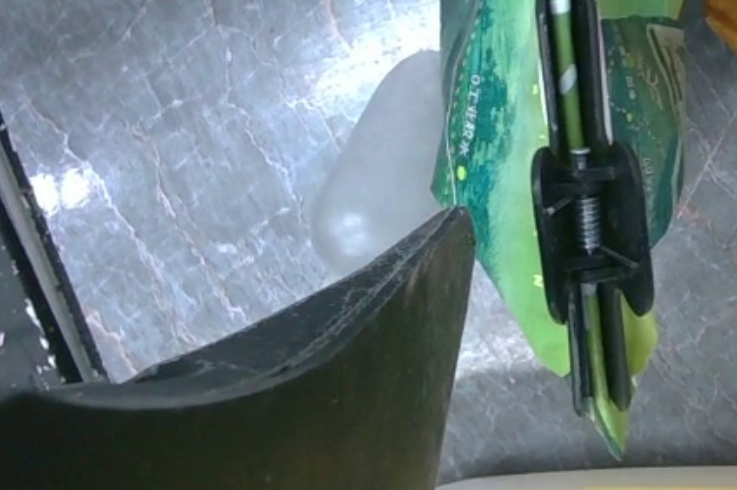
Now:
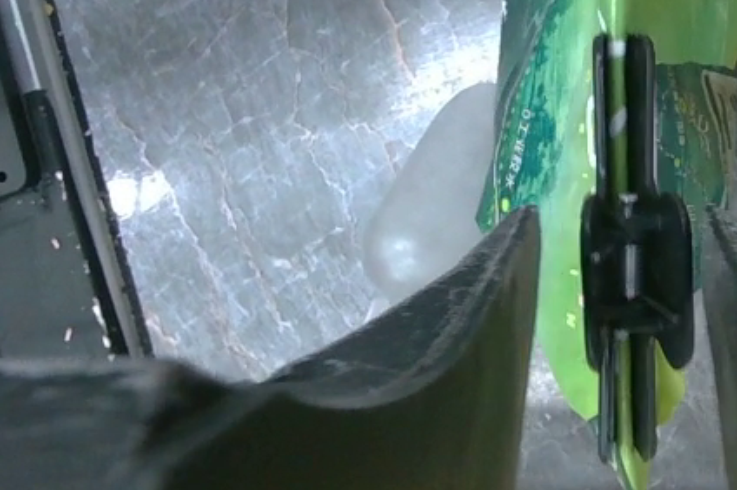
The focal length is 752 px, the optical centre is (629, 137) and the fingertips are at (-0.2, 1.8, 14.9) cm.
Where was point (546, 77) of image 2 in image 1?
[494, 40]
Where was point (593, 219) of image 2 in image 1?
[545, 175]
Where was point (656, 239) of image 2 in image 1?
[610, 189]
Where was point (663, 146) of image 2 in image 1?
[613, 101]
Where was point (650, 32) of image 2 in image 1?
out of view
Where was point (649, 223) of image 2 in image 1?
[602, 174]
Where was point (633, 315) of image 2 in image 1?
[595, 267]
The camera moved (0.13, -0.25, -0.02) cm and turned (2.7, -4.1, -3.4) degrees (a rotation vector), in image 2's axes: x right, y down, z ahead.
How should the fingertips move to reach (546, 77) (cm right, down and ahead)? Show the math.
Match in image 1: (494, 40)
Lens distortion: small
With the camera's turn undone = (494, 40) rotated by (-2.7, 4.1, 3.4) degrees = (554, 70)
Shift in x = 554 - 546 = 8 px, too small to triangulate
Depth: about 23.3 cm
Right of the camera = (x - centre x) * depth / focal length = (546 - 629) * 23.3 / 752 = -2.6 cm
Down from the camera = (y - centre y) * depth / focal length = (77 - 137) * 23.3 / 752 = -1.9 cm
Offset = (right, down, depth) - fingertips = (-2.6, -1.9, 23.3) - (-0.2, 1.8, 14.9) = (-2.4, -3.7, 8.4) cm
Would closing now pinch that exact spot? no
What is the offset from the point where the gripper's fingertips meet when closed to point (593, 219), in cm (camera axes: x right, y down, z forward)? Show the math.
Match in image 1: (545, 175)
Lens distortion: small
With the camera's turn undone = (545, 175) rotated by (-2.7, 4.1, 3.4) degrees = (596, 207)
Shift in y = 207 - 219 = -12 px
Pixels from centre = 207 - 137 = 70 px
Depth = (focal length * move down - pixels from centre * move ahead) / shift = (752 * (-0.25) - 70 * (-0.02)) / (-12) = (-188 - (-1.4)) / (-12) = -186.6 / (-12) = 15.5 cm
Right of the camera = (x - centre x) * depth / focal length = (593 - 629) * 15.5 / 752 = -0.7 cm
Down from the camera = (y - centre y) * depth / focal length = (219 - 137) * 15.5 / 752 = 1.7 cm
Offset = (right, down, depth) - fingertips = (-0.7, 1.7, 15.5) - (-0.2, 1.8, 14.9) = (-0.5, -0.1, 0.6) cm
Would closing now pinch that exact spot? yes
